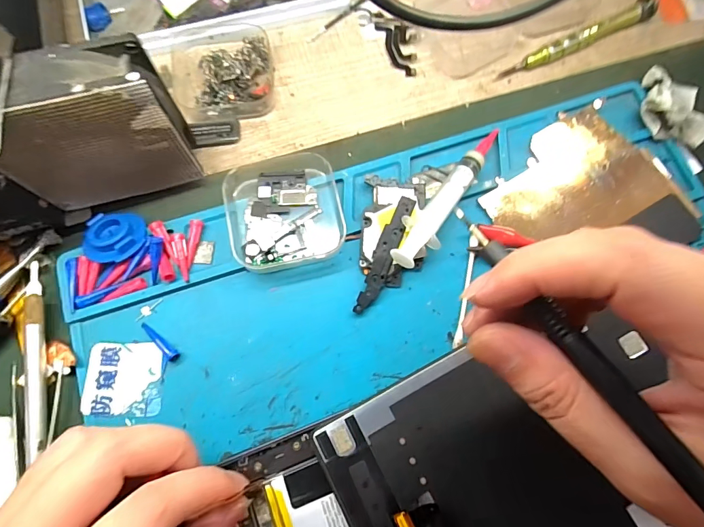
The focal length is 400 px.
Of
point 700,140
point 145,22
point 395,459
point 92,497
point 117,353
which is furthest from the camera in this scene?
point 145,22

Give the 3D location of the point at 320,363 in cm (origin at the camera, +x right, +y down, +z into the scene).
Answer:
(-1.7, 5.4, 22.0)

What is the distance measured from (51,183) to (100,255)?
43 mm

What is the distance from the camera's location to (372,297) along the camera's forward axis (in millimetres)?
224

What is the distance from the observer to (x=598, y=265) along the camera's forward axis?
0.103 m

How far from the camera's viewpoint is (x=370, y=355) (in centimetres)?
22.1

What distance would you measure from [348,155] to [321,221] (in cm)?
5.0

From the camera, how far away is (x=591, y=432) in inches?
4.53

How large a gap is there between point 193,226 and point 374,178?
10.7cm

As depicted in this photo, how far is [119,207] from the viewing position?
0.776 feet

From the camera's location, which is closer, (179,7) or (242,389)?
(242,389)

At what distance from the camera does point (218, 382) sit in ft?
0.709

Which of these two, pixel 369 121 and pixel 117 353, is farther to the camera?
pixel 369 121

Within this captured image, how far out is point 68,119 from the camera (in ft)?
0.556

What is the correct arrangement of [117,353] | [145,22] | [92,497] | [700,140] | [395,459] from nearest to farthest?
[92,497], [395,459], [117,353], [700,140], [145,22]

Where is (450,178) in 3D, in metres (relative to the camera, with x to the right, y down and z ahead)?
(0.058, -0.050, 0.235)

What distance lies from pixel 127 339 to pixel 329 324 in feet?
0.357

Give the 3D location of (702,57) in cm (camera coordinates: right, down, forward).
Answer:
(24.4, -14.3, 27.2)

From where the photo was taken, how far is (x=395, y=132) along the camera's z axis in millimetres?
259

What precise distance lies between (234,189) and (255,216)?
0.070ft

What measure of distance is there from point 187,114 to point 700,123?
31.6 cm

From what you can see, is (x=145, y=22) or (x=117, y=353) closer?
(x=117, y=353)

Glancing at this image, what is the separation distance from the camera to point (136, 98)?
17.0 cm
